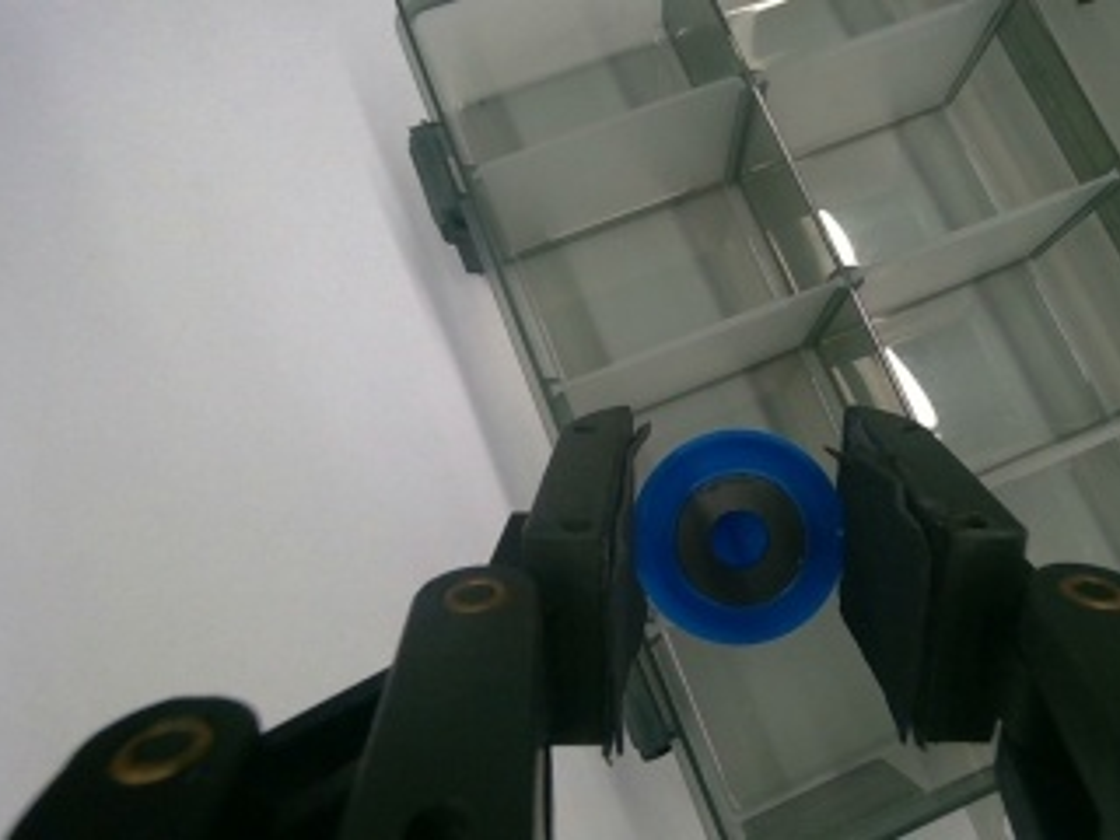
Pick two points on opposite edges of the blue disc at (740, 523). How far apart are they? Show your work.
Real span ≈ 2.4 cm
Edge pixels: (740, 432), (740, 642)
Span in pixels = 642 − 432 = 210 px
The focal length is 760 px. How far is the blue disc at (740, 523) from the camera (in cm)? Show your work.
Depth = focal length × real span ÷ span in pixels = 760 × 2.4 ÷ 210 = 8.7 cm
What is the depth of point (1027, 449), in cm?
18.9
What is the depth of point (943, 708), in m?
0.072
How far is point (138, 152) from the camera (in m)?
0.199
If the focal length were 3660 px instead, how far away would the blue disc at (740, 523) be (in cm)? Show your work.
Depth = focal length × real span ÷ span in pixels = 3660 × 2.4 ÷ 210 = 41.8 cm
